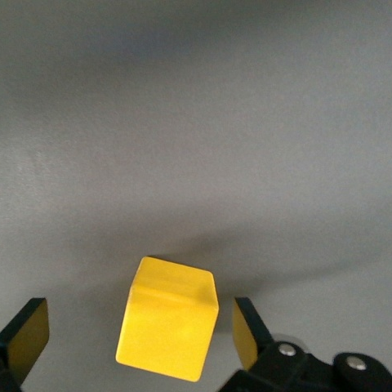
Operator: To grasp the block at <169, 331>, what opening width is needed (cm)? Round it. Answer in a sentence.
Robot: The span of the block at <169, 331> from edge to edge is 5 cm.
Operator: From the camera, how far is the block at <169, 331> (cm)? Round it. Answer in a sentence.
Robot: From the viewpoint of this photo, the block at <169, 331> is 17 cm away.
